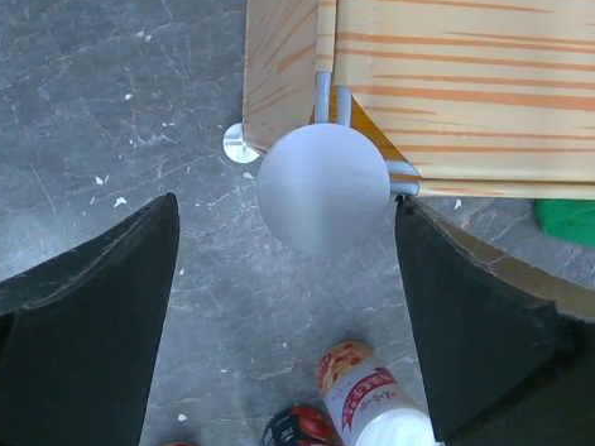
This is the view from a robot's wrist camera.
To open up space between the gripper and the white-lidded can seen at (380, 421), which way should the gripper move sideways? Answer: Left.
Please indicate whether the gripper jaws are to the right or left of the dark blue can seen at (301, 432) in the image. Answer: Left.
